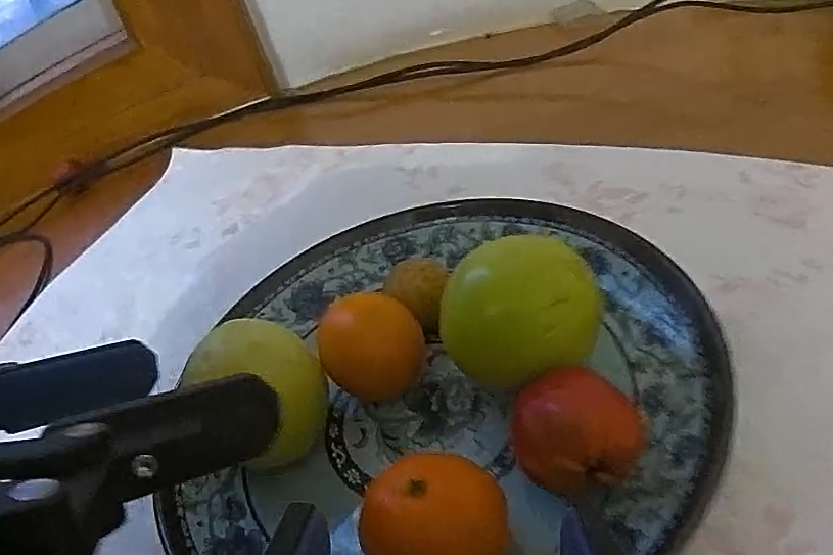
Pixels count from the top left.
<question>Would the red fruit at x=574, y=428 have a bigger row number than the orange at x=432, y=529 in an image array where row 0 is the top?</question>
<answer>no</answer>
<question>If a robot asked for the item further right, in the camera's view, chose wrongly, which did it take, the orange at x=432, y=529 or the red fruit at x=574, y=428?</question>
<answer>the orange</answer>
<question>If the gripper ignored the item closer to the image's bottom edge, which of the red fruit at x=574, y=428 or the orange at x=432, y=529 would it pick?</question>
<answer>the red fruit</answer>
<question>Which border of the image, right or left, is farther from the red fruit at x=574, y=428?</question>
<answer>left</answer>
